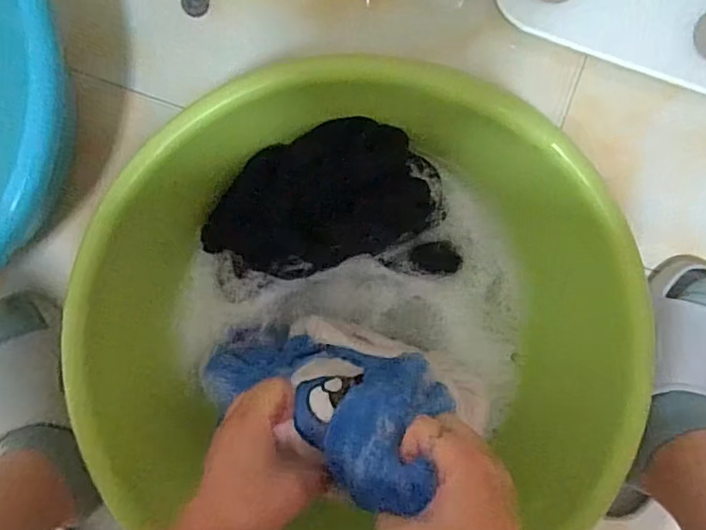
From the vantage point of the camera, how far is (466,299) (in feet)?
1.906

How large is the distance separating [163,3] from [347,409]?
18.28 inches

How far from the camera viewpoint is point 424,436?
0.342 metres

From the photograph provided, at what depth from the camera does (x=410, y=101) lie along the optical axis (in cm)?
48.2

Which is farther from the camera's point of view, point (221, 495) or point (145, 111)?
point (145, 111)

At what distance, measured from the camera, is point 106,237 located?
43.9cm

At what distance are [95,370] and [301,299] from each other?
0.204 meters

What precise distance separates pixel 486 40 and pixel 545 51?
0.203 feet

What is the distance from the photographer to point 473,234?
574mm

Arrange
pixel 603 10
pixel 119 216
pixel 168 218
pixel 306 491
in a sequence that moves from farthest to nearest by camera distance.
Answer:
pixel 603 10 → pixel 168 218 → pixel 119 216 → pixel 306 491

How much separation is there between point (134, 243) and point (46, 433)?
0.215m

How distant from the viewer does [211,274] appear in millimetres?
579

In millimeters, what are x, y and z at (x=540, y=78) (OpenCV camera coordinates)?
(197, -196, 585)

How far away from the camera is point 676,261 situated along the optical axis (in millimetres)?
585

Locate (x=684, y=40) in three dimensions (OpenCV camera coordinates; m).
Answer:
(0.334, -0.226, 0.561)

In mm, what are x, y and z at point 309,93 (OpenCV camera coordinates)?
(-37, -146, 474)

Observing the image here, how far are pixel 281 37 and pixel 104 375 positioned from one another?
0.369m

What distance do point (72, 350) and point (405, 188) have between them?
32.2 centimetres

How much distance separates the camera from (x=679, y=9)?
0.558 m

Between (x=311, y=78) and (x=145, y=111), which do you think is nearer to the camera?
(x=311, y=78)

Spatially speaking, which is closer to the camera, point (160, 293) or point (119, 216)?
point (119, 216)

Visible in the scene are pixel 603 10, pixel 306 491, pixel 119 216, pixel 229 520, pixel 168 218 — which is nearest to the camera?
pixel 229 520

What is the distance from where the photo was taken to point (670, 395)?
0.533 metres
